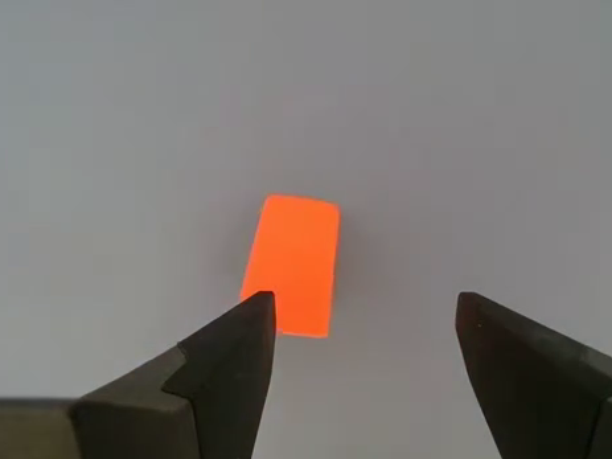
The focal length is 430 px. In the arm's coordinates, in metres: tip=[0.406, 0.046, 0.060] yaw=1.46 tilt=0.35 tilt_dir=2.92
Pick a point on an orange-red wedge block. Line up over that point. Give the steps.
Orange-red wedge block: at (294, 246)
Where the gripper would land: (347, 288)
Offset right in the picture ≈ -0.021 m
Offset up in the picture ≈ 0.017 m
Picture right, in the arm's axes = (cos(yaw), sin(yaw)) = (cos(1.46), sin(1.46)) = (0.111, 0.994)
Picture up, in the arm's axes = (-sin(yaw), cos(yaw)) = (-0.994, 0.111)
Move = offset right × picture right + offset up × picture up = -0.021 × (0.111, 0.994) + 0.017 × (-0.994, 0.111) = (-0.019, -0.019) m
New position = tip + move = (0.406, 0.046) + (-0.019, -0.019) = (0.387, 0.027) m
Length of the move = √((-0.019)² + (-0.019)²) = 0.027 m
Lined up before moving (within 0.02 m)? 0.027 ≥ 0.02, so no
